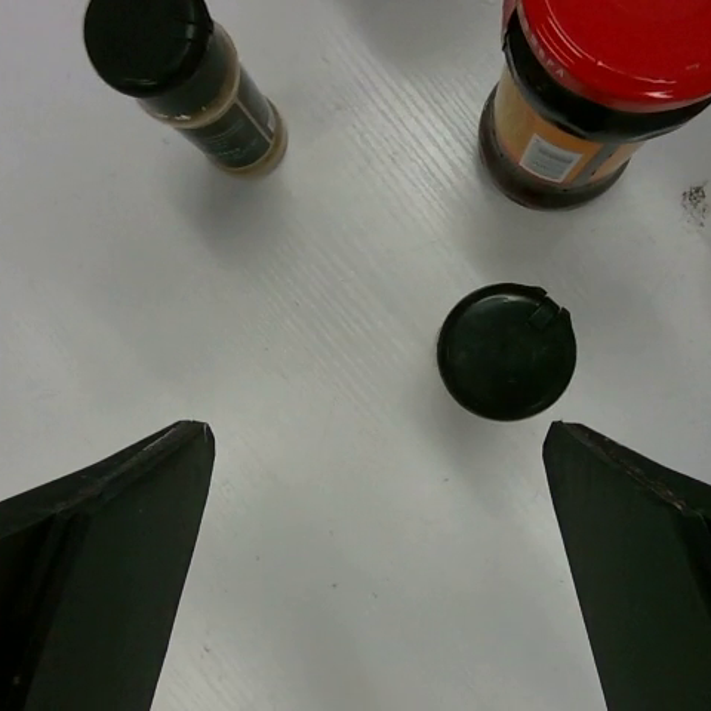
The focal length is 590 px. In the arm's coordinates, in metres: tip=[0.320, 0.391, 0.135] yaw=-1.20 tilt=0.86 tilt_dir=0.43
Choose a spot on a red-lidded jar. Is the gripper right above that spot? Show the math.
Red-lidded jar: pixel (606, 74)
Spot straight below the gripper: (399, 399)
Error right in the picture: about 0.057 m
Error up in the picture: about 0.086 m
Picture right, in the arm's axes = (cos(yaw), sin(yaw)) = (cos(-1.20), sin(-1.20)) = (0.362, -0.932)
Picture up, in the arm's axes = (-sin(yaw), cos(yaw)) = (0.932, 0.362)
Move = error right * picture right + error up * picture up = 0.057 * (0.362, -0.932) + 0.086 * (0.932, 0.362) = (0.101, -0.022) m
Goal = tip + move = (0.320, 0.391) + (0.101, -0.022) = (0.421, 0.369) m
Distance to move = sqrt(0.101^2 + (-0.022)^2) = 0.103 m
Lined up (within 0.02 m)? 0.103 >= 0.02, so no
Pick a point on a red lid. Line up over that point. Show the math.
Red lid: pixel (645, 55)
Spot straight below the gripper: (399, 399)
Error right in the picture: about 0.065 m
Error up in the picture: about 0.091 m
Picture right, in the arm's axes = (cos(yaw), sin(yaw)) = (cos(-1.20), sin(-1.20)) = (0.362, -0.932)
Picture up, in the arm's axes = (-sin(yaw), cos(yaw)) = (0.932, 0.362)
Move = error right * picture right + error up * picture up = 0.065 * (0.362, -0.932) + 0.091 * (0.932, 0.362) = (0.108, -0.028) m
Goal = tip + move = (0.320, 0.391) + (0.108, -0.028) = (0.428, 0.363) m
Distance to move = sqrt(0.108^2 + (-0.028)^2) = 0.112 m
Lined up to begin with (within 0.02 m)? 0.112 >= 0.02, so no
